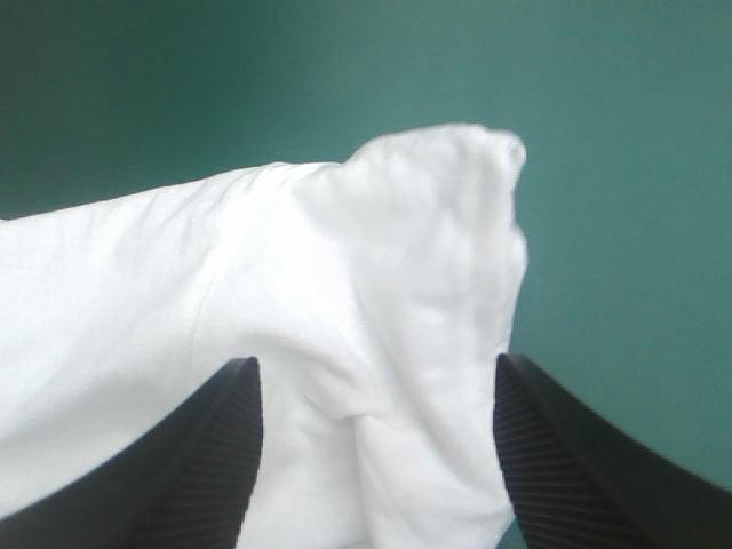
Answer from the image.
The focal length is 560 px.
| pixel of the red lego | not visible |
| the spot at [366, 50] depth (from camera) | 22.7 centimetres |
| the shirt located at [399, 229] ↔ the spot at [501, 313] distance | 4.8 centimetres |
